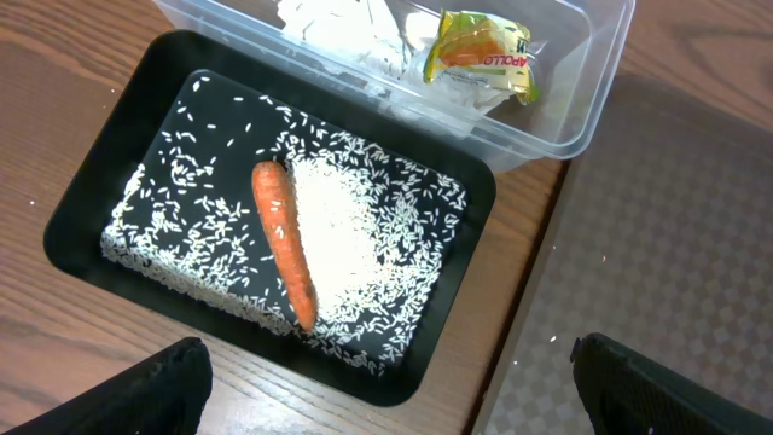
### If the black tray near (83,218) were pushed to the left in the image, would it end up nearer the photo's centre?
no

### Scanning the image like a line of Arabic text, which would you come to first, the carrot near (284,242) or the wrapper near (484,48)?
the wrapper

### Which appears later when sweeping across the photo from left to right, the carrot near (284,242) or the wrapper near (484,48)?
the wrapper

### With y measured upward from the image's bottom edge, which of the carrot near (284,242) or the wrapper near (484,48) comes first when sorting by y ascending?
the carrot

